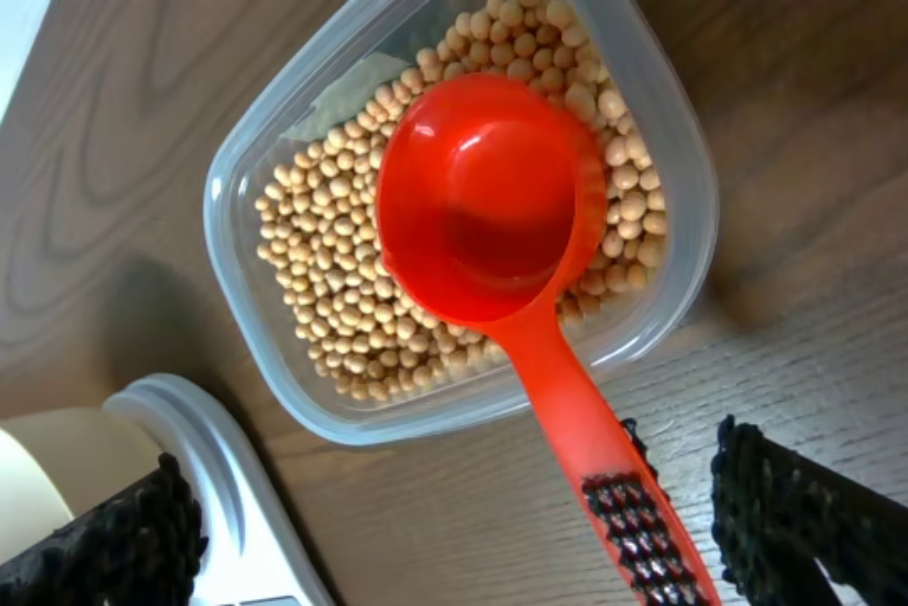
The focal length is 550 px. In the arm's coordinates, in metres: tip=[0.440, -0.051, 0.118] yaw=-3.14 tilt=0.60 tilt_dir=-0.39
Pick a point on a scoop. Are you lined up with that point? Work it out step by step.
Scoop: at (491, 191)
Going straight down, the gripper lands at: (544, 404)
Error right in the image ≈ -0.028 m
Error up in the image ≈ 0.051 m
Image right, in the arm's axes = (cos(yaw), sin(yaw)) = (cos(-3.14), sin(-3.14)) = (-1.000, -0.002)
Image up, in the arm's axes = (-sin(yaw), cos(yaw)) = (0.002, -1.000)
Move = error right · image right + error up · image up = -0.028 · (-1.000, -0.002) + 0.051 · (0.002, -1.000) = (0.028, -0.051) m
New position = tip + move = (0.440, -0.051) + (0.028, -0.051) = (0.468, -0.102) m
Length of the move = √(0.028² + (-0.051)²) = 0.058 m
Lined up (within 0.02 m)? 0.058 ≥ 0.02, so no
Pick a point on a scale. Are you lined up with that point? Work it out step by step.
Scale: at (259, 573)
Going straight down, the gripper lands at: (544, 404)
Error right in the image ≈ -0.197 m
Error up in the image ≈ -0.177 m
Image right, in the arm's axes = (cos(yaw), sin(yaw)) = (cos(-3.14), sin(-3.14)) = (-1.000, -0.002)
Image up, in the arm's axes = (-sin(yaw), cos(yaw)) = (0.002, -1.000)
Move = error right · image right + error up · image up = -0.197 · (-1.000, -0.002) + (-0.177) · (0.002, -1.000) = (0.197, 0.177) m
New position = tip + move = (0.440, -0.051) + (0.197, 0.177) = (0.637, 0.126) m
Length of the move = √(0.197² + 0.177²) = 0.265 m
Lined up (within 0.02 m)? 0.265 ≥ 0.02, so no
